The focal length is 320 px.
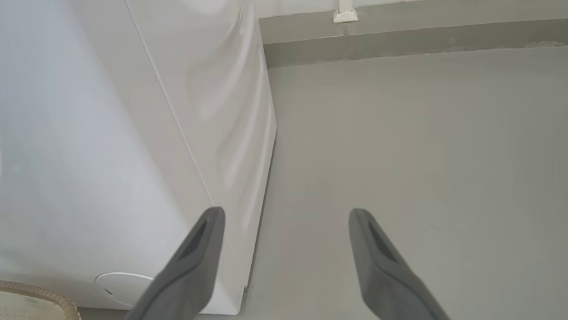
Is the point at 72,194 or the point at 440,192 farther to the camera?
the point at 440,192

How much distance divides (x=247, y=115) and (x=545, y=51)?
2.908 ft

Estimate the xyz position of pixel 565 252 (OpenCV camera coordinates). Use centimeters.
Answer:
(40.4, 13.1, 43.8)

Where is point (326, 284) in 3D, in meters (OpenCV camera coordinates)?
(0.061, 0.182, 0.447)

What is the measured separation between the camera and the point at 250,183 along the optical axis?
48.1 centimetres

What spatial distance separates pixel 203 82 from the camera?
319mm

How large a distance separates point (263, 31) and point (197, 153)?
876 millimetres

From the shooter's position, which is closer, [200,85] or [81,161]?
[81,161]

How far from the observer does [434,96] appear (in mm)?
784

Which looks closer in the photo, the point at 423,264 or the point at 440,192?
the point at 423,264

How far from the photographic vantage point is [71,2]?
16.1cm

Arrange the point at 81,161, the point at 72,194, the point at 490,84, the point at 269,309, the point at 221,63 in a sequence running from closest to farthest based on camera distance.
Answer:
the point at 81,161 < the point at 72,194 < the point at 221,63 < the point at 269,309 < the point at 490,84

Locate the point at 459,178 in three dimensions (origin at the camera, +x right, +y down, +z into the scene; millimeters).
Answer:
(315, 34, 571)

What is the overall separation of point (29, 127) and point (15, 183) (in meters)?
0.075

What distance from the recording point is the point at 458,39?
0.918m

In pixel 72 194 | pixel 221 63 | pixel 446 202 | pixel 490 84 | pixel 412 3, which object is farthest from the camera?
pixel 412 3

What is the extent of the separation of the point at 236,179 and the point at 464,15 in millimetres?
910

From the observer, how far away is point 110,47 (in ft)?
0.615

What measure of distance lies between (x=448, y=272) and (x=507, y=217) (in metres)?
0.150

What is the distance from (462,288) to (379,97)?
0.515 metres

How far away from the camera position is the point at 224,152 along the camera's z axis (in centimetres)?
37.1

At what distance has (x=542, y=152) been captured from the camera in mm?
595

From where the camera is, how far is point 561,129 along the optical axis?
0.634 m
